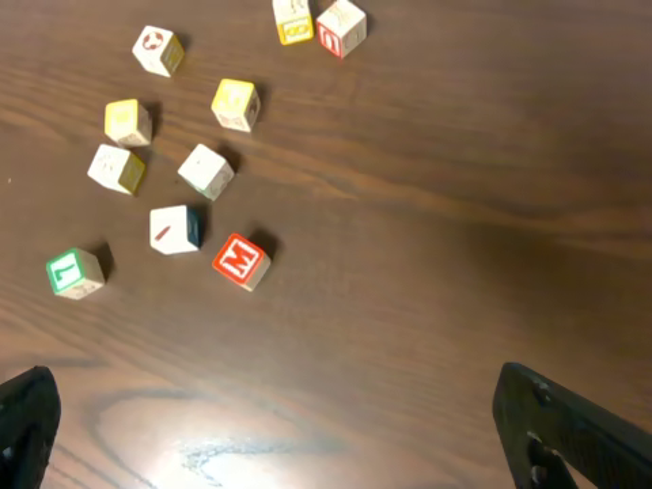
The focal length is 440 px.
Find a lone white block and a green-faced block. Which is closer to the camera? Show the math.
Lone white block: pixel (159, 50), depth ≈ 38.8 cm
Green-faced block: pixel (76, 272), depth ≈ 35.1 cm
Compare the depths: 35.1 < 38.8
Answer: green-faced block
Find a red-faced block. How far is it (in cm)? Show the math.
Position in the image: (242, 261)
Edge pixels: (229, 280), (254, 243)
Size in pixels = sqrt((254 - 229)^2 + (280 - 243)^2) = 45 px
Real size ≈ 3.3 cm
Depth = focal length * real size / size in pixels = 440 * 3.3 / 45 = 32.3 cm
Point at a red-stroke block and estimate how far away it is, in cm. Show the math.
Position in the image: (177, 227)
Edge pixels: (150, 230), (200, 230)
Size in pixels = 200 - 150 = 50 px
Real size ≈ 4.0 cm
Depth = focal length * real size / size in pixels = 440 * 4.0 / 50 = 35.2 cm
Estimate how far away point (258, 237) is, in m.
0.36
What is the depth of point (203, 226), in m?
0.37
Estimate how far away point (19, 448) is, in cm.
8.4
